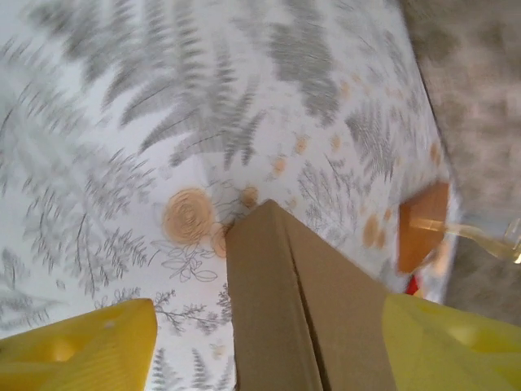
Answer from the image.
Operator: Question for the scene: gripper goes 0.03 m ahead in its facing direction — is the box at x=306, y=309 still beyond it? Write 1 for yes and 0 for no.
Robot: 1
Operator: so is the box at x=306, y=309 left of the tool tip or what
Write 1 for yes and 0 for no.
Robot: 0
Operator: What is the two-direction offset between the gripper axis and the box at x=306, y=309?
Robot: 0.020 m right and 0.050 m down
